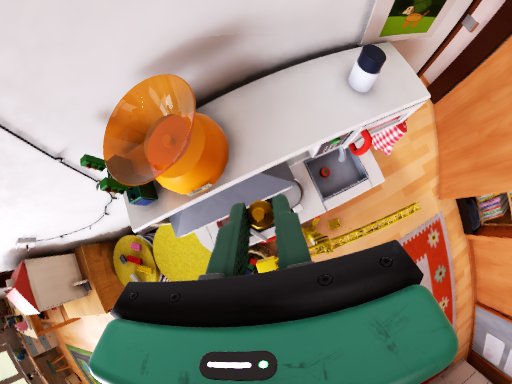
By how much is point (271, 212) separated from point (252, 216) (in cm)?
1.7

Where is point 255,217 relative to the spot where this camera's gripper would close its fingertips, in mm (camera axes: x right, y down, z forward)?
(-4, 3, -20)

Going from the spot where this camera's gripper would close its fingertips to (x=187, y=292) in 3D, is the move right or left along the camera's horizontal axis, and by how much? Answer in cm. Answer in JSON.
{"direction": "left", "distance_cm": 2.8}

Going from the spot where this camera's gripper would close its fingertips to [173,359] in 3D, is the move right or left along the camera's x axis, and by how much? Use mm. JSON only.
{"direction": "left", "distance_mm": 26}

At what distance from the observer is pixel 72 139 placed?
23.9 centimetres

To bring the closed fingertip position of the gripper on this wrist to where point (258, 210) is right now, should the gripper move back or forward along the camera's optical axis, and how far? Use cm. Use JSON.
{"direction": "back", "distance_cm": 2.0}

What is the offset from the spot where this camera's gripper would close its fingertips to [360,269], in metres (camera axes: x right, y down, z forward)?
(0.028, 0.010, -0.099)

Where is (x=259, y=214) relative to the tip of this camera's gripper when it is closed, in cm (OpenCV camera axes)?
(-0.1, 0.1, -2.0)

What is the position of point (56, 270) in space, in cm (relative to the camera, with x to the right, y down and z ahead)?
(-101.0, 39.7, 60.0)

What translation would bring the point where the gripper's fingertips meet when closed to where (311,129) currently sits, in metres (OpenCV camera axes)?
(0.084, -0.113, 0.148)

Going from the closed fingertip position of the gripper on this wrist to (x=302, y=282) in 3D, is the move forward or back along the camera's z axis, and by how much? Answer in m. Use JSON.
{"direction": "back", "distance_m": 0.097}

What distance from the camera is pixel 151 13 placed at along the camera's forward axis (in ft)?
0.46

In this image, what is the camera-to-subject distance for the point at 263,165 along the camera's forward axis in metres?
0.31

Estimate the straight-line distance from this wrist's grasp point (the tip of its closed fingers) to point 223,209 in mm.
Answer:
274

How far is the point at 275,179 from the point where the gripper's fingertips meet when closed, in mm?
252

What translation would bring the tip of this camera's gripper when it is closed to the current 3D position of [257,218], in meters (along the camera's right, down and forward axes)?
(-0.003, 0.004, -0.020)

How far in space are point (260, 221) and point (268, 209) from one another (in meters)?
0.01

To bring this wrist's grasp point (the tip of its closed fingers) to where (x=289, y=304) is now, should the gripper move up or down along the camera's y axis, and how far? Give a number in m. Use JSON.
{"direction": "down", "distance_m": 0.017}

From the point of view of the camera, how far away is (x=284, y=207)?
0.13 meters
